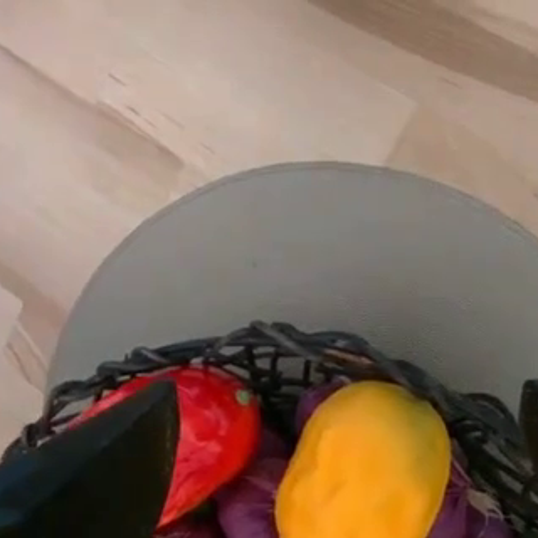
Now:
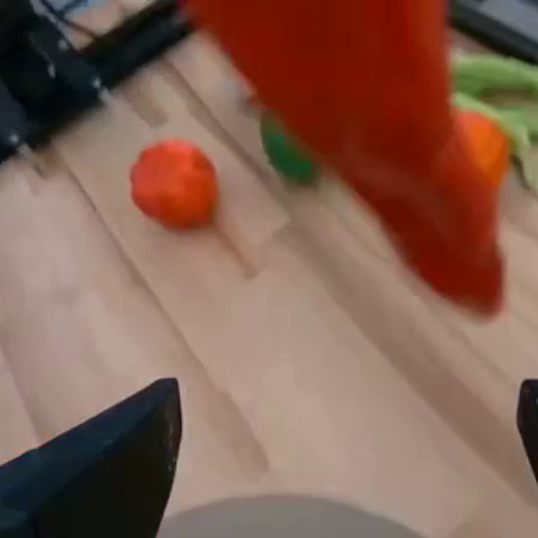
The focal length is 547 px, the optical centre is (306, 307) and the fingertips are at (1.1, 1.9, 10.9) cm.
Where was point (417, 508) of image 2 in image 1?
[351, 138]
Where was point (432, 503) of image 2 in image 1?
[362, 126]
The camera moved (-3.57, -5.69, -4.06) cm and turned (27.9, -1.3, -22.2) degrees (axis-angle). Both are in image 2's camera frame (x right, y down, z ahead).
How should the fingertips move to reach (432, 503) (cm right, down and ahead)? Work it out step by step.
Same point in image 1: (362, 126)
Lens distortion: small
Corrected for the turn = (362, 126) rotated by (-27.9, 1.3, 22.2) degrees = (384, 429)
Shift in y = 429 − 503 = -74 px
Pixels from centre = 429 − 307 = 122 px
Depth = (focal length × move down − pixels from centre × move ahead) / shift = (547 × (-5.69) − 122 × (-4.06)) / (-74) = (-3112.43 − (-495.32)) / (-74) = -2617.11 / (-74) = 35.4 cm
Right of the camera = (x − centre x) × depth / focal length = (432 − 306) × 35.4 / 547 = 8.2 cm
Down from the camera = (y − centre y) × depth / focal length = (503 − 307) × 35.4 / 547 = 12.7 cm
From the fingertips = (right, down, depth) − fingertips = (8.2, 12.7, 35.4) − (1.1, 1.9, 10.9) = (7.1, 10.8, 24.5) cm
If I closed now, would that point be between the fingertips? no
